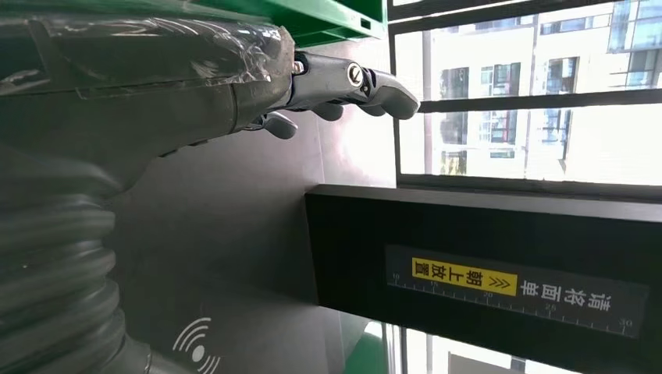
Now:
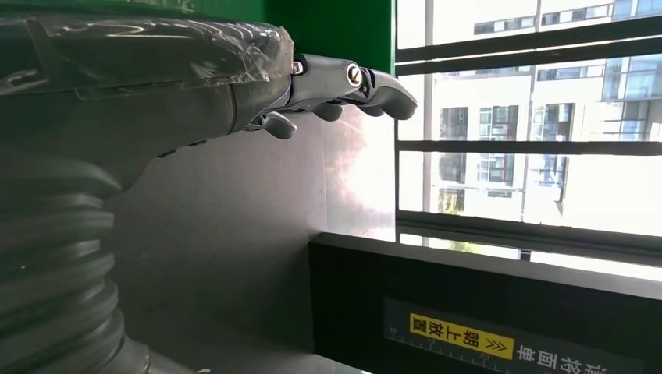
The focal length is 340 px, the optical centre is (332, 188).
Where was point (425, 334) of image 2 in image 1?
[427, 277]
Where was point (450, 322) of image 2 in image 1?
[453, 264]
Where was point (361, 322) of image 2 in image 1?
[363, 270]
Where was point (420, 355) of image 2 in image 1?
[423, 299]
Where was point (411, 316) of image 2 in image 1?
[413, 261]
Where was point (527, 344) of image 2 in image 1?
[531, 278]
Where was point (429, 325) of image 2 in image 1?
[432, 268]
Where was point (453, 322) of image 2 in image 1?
[456, 263]
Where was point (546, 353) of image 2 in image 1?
[550, 286]
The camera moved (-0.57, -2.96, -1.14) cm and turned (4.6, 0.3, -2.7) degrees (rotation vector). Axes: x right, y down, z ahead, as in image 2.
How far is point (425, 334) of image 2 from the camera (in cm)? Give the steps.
Same point in image 1: (427, 277)
Lens distortion: small
With the camera's turn undone = (427, 277) rotated by (-4.6, -0.3, 2.7) degrees = (422, 311)
Disparity in y = 311 - 334 = -23 px
Pixels from centre = 311 - 188 = 123 px
Depth = (focal length · move down - pixels from centre · move ahead) / disparity = (340 · (-2.96) - 123 · (-1.14)) / (-23) = (-1006.4 - (-140.22)) / (-23) = -866.18 / (-23) = 37.7 cm
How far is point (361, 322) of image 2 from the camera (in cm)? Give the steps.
Same point in image 1: (363, 270)
Lens distortion: small
With the camera's turn undone = (363, 270) rotated by (-4.6, -0.3, 2.7) degrees = (357, 301)
Disparity in y = 301 - 322 = -21 px
Pixels from centre = 301 - 188 = 113 px
Depth = (focal length · move down - pixels from centre · move ahead) / disparity = (340 · (-2.96) - 113 · (-1.14)) / (-21) = (-1006.4 - (-128.82)) / (-21) = -877.58 / (-21) = 41.8 cm
